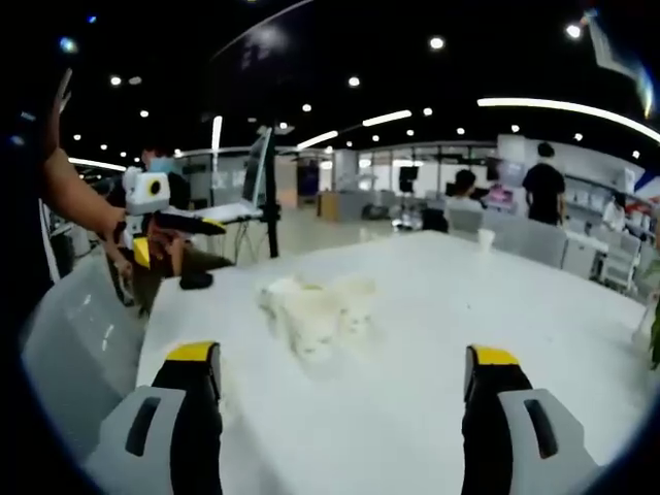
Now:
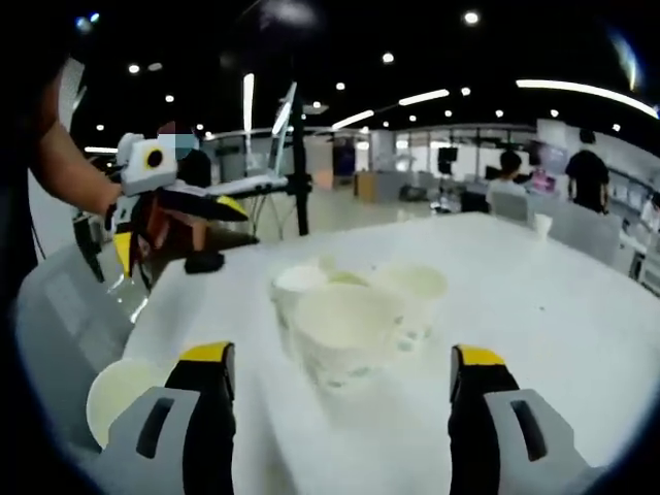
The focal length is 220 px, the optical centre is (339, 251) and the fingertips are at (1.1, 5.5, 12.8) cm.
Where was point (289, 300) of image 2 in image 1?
[275, 309]
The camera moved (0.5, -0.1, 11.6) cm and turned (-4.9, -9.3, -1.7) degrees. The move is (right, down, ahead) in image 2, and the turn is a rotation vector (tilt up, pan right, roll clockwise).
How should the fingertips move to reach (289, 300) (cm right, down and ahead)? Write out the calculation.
Match in image 1: (275, 309)
Lens distortion: too large to triangulate
Estimated depth ≈ 19.0 cm
Right of the camera ≈ -4.5 cm
Down from the camera ≈ 4.4 cm
From the fingertips = (right, down, depth) − fingertips = (-4.5, 4.4, 19.0) − (1.1, 5.5, 12.8) = (-5.6, -1.1, 6.2) cm
Would closing now pinch that exact spot? no
